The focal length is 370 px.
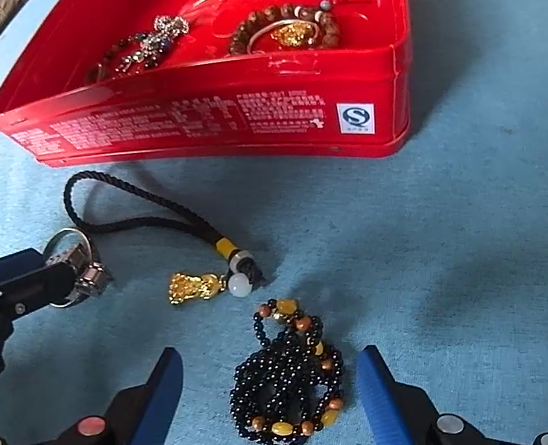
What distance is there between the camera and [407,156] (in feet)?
0.548

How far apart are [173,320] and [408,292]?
105 mm

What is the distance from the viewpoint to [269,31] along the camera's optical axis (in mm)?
225

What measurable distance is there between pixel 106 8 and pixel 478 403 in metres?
0.383

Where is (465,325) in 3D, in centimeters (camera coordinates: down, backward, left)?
(4.0, -13.1, -7.8)

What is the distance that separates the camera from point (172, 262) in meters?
0.176

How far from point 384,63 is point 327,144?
0.057 meters

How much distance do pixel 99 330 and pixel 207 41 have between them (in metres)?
0.202

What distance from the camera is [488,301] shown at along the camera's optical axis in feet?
0.434

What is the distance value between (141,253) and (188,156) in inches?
2.31

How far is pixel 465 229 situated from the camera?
14.7 cm

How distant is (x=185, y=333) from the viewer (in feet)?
0.524

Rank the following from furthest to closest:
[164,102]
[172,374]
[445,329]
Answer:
[164,102], [445,329], [172,374]

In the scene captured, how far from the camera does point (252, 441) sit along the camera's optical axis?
0.435 feet

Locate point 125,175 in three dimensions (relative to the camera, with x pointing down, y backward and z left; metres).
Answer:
(-0.029, -0.208, 0.088)

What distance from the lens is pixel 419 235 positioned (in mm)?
151

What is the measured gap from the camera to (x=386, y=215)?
158 mm

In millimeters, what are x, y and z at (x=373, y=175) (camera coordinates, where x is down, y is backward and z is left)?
(-22, -168, -46)

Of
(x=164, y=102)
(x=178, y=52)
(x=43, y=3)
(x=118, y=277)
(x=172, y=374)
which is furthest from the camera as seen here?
(x=43, y=3)

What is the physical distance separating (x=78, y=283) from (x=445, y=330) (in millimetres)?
176

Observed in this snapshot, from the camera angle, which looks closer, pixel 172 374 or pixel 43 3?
pixel 172 374

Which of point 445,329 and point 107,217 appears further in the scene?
point 107,217

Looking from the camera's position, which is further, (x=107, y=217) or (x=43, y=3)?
(x=43, y=3)
